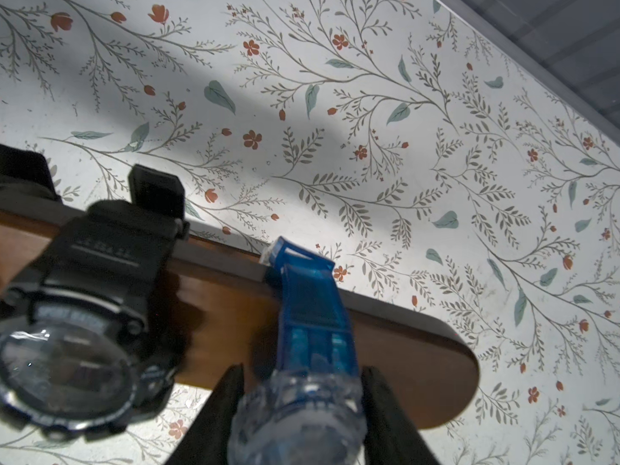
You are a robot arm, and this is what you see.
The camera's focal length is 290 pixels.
Taking depth into account, the bar @ x=418, y=350 and the black watch @ x=60, y=359 are 5 inches apart.
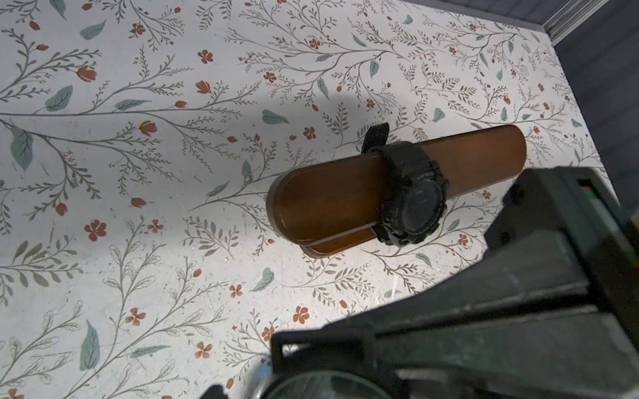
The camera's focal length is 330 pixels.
Taking depth into account, the spot at pixel x=129, y=69 and the stand @ x=325, y=200 are 11 inches apart.
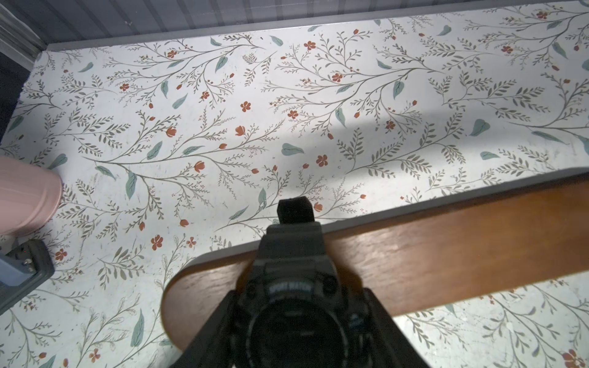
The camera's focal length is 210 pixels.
Taking depth into account, the black sport watch @ x=291, y=286 and the spot at pixel x=521, y=256 are 4 inches apart.
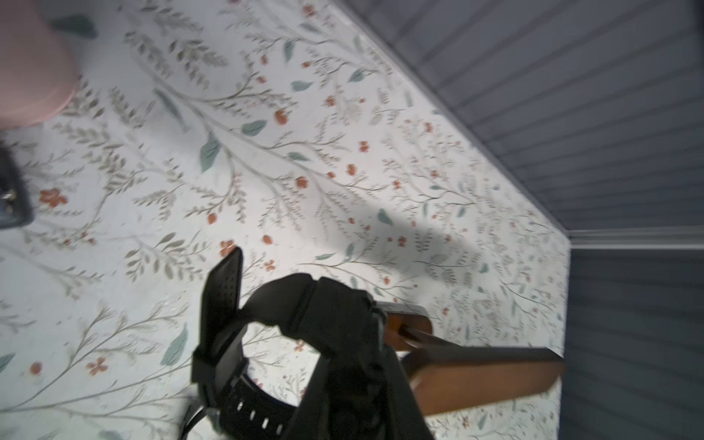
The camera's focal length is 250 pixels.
Taking depth into account, the spot at pixel x=245, y=177 and the spot at pixel x=146, y=25 are 6 inches apart.
